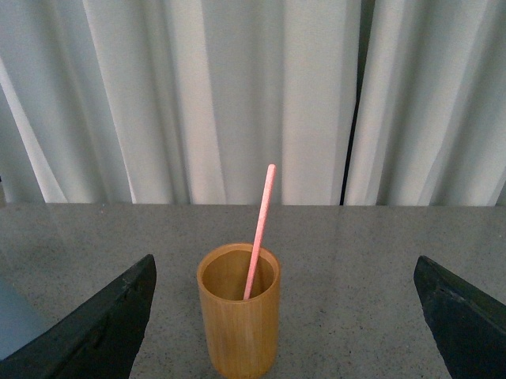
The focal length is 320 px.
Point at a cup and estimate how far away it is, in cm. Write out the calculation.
Position in the image: (241, 327)
Edge pixels: (202, 311), (277, 311)
Size in pixels = 277 - 202 = 75 px
Real size ~ 7.3 cm
Depth = focal length * real size / size in pixels = 320 * 7.3 / 75 = 31.1 cm
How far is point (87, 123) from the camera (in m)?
0.637
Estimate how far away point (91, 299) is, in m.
0.078
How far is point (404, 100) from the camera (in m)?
0.575
